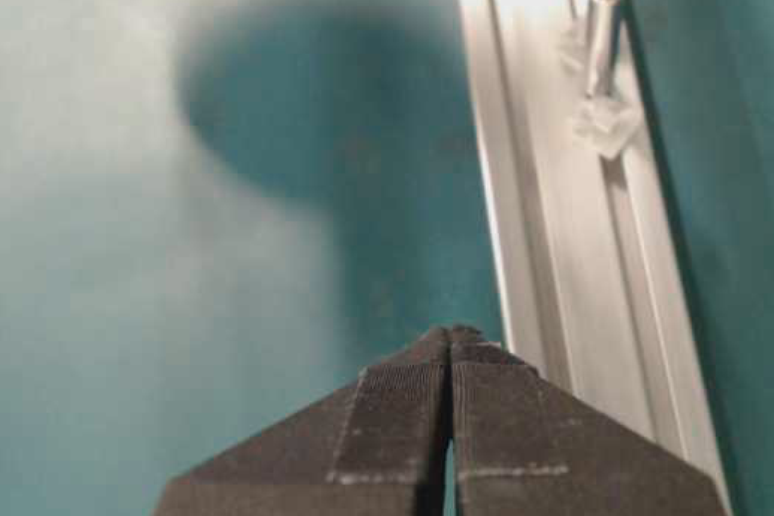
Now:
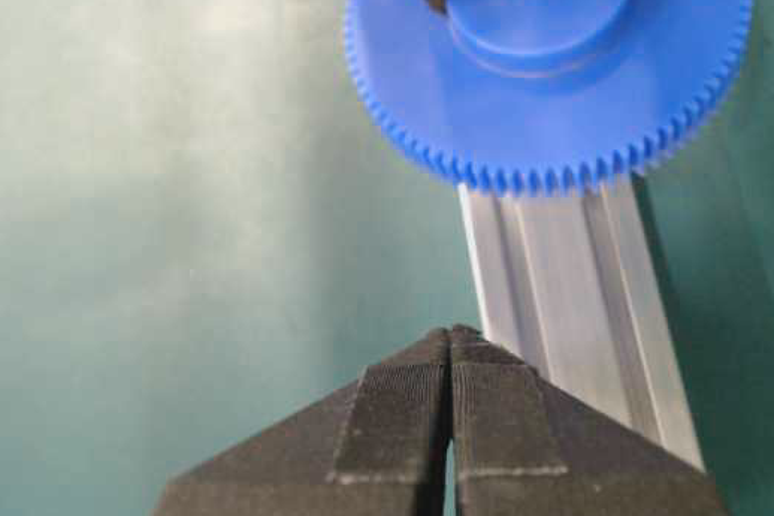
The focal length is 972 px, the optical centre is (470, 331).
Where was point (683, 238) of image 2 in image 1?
[704, 239]
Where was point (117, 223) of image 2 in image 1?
[123, 213]
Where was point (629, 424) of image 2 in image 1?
[648, 431]
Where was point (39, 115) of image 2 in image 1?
[42, 99]
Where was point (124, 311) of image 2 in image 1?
[132, 305]
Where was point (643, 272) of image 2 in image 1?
[663, 275]
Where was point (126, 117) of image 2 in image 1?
[132, 102]
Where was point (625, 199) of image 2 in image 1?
[646, 199]
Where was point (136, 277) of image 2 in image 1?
[144, 270]
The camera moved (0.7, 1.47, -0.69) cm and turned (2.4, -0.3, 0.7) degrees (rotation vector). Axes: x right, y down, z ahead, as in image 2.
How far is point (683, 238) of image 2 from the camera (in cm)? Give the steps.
In image 1: (704, 239)
Lens distortion: small
With the camera's turn undone = (704, 239) rotated by (-2.4, 0.3, -0.7) degrees = (708, 277)
Shift in y = 277 - 238 = 39 px
Pixels from centre = 277 - 331 = -54 px
Depth = (focal length × move down - pixels from centre × move ahead) / shift = (972 × 1.47 - (-54) × (-0.69)) / 39 = (1428.84 - 37.26) / 39 = 1391.58 / 39 = 35.7 cm
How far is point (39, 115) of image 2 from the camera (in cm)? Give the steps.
In image 1: (42, 99)
Lens distortion: small
With the camera's turn undone = (42, 99) rotated by (-2.4, 0.3, -0.7) degrees = (49, 147)
Shift in y = 147 - 115 = 32 px
Pixels from centre = 147 - 331 = -184 px
Depth = (focal length × move down - pixels from centre × move ahead) / shift = (972 × 1.47 - (-184) × (-0.69)) / 32 = (1428.84 - 126.96) / 32 = 1301.88 / 32 = 40.7 cm
